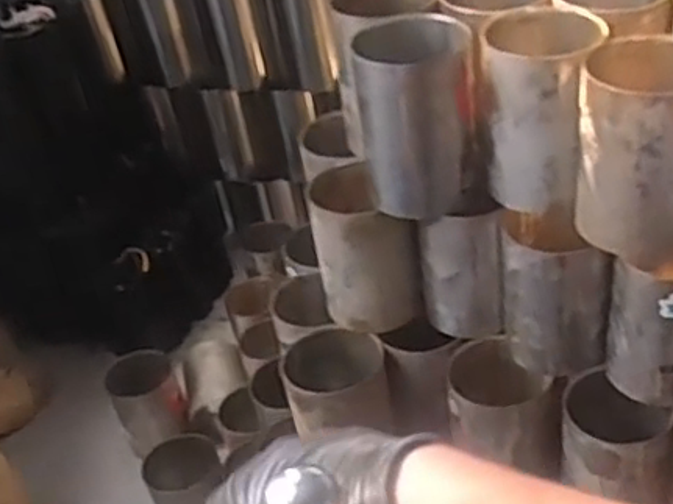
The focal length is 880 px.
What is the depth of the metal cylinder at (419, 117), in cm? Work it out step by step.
Edges: (414, 14), (419, 222)
Real span ≈ 16.8 cm
Span in pixels = √((419 − 414)² + (222 − 14)²) = 208 px
Depth = focal length × real span / span in pixels = 880 × 16.8 / 208 = 71.1 cm
